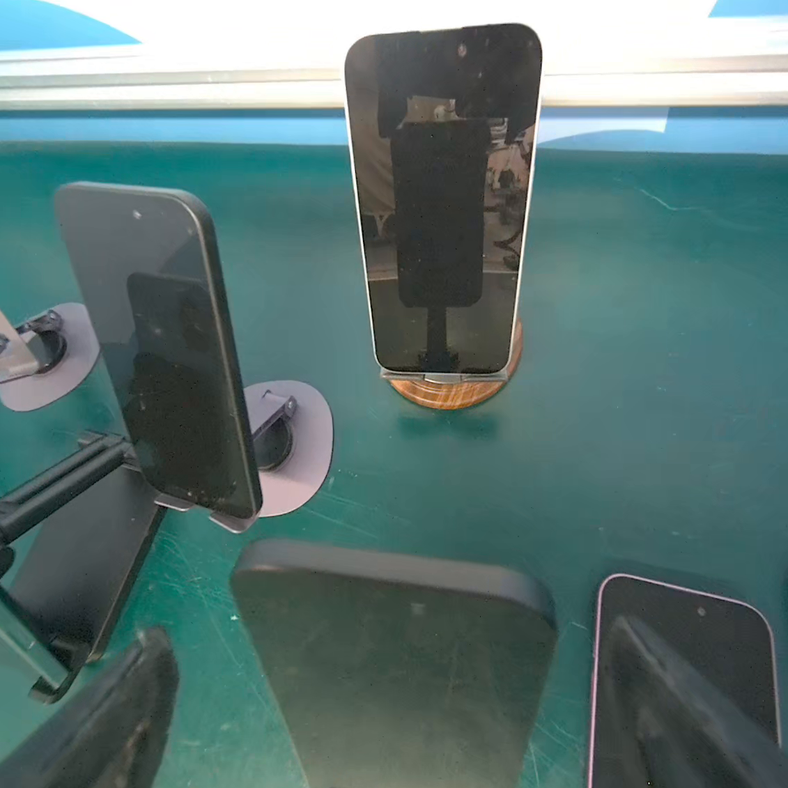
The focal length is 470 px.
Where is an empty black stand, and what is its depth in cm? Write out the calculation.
Location: (397, 690)
Edges: (266, 676), (538, 710)
Apparent size = √((538 − 266)² + (710 − 676)²) = 274 px
True size ≈ 7.0 cm
Depth = focal length × true size / apparent size = 470 × 7.0 / 274 = 12.0 cm
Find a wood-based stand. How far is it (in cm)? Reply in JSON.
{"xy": [458, 396], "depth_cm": 28.0}
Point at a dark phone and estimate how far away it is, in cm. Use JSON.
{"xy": [173, 343], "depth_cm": 19.2}
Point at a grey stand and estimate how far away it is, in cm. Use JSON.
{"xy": [287, 451], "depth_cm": 28.7}
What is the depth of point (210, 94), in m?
0.348
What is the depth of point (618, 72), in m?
0.280
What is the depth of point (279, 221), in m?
0.378
